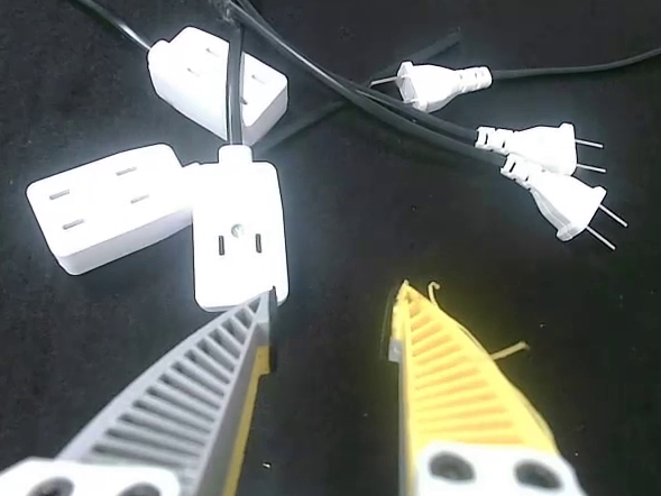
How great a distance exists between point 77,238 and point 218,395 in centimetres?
9.8

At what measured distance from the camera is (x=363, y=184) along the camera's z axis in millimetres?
202

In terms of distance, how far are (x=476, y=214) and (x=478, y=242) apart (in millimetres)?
12

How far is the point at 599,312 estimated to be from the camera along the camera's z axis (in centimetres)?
19.1

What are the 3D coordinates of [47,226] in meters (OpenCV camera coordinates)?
(-0.090, -0.007, 0.162)

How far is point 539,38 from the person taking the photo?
0.24m

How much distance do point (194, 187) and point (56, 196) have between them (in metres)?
0.04

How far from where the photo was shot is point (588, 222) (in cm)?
20.5

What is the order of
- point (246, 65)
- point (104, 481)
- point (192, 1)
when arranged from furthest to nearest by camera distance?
1. point (192, 1)
2. point (246, 65)
3. point (104, 481)

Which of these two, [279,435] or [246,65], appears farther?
[246,65]

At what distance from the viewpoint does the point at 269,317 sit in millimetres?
116

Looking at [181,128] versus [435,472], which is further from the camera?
[181,128]

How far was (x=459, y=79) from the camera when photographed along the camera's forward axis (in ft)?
0.70

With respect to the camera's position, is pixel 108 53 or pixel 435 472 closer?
pixel 435 472

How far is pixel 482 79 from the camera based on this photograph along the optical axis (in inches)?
8.55

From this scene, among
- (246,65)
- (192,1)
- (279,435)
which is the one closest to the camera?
(279,435)

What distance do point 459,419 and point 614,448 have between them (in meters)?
0.11

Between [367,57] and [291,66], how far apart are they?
0.115ft

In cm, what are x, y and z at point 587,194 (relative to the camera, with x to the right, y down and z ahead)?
(9.8, -2.0, 19.6)

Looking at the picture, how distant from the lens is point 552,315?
188 millimetres

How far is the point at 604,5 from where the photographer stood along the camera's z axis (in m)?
0.25

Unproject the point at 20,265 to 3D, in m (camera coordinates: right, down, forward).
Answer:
(-0.107, 0.006, 0.177)

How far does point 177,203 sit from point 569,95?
177 mm
